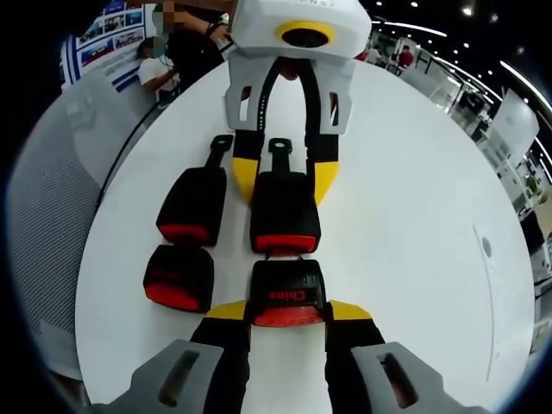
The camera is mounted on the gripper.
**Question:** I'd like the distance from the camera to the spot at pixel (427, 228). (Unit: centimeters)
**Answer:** 17 centimeters

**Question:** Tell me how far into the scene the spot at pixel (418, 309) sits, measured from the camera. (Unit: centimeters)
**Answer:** 12 centimeters

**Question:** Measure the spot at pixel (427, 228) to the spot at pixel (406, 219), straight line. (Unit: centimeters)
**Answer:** 4 centimeters

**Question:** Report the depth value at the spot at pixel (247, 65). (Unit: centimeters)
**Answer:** 9 centimeters

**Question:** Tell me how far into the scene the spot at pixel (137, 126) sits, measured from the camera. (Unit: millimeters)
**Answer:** 229 millimeters

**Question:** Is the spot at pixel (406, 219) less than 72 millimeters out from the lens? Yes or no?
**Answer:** no

